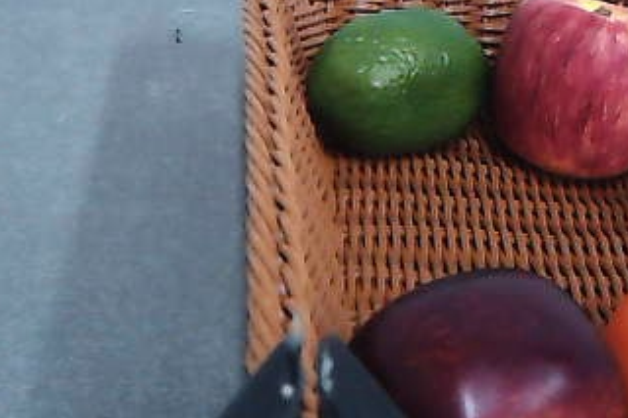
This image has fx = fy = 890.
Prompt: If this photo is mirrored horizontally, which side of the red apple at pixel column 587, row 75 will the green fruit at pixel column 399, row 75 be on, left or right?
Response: right

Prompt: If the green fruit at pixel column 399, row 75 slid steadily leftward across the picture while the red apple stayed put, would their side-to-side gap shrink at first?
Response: no

